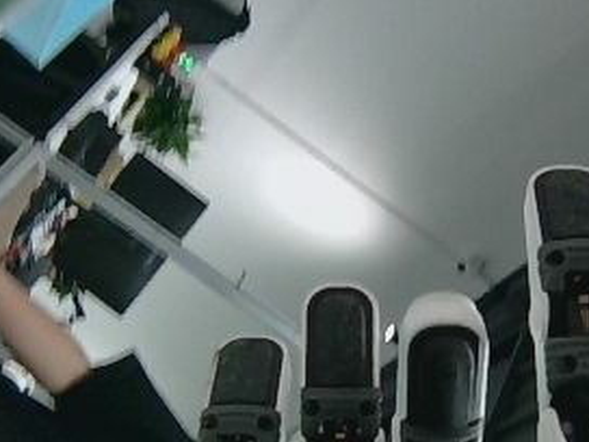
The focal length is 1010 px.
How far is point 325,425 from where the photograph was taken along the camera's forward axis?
202 mm

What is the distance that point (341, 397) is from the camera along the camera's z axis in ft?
0.669

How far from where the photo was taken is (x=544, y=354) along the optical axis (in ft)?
0.590

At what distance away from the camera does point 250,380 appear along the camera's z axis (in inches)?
7.94
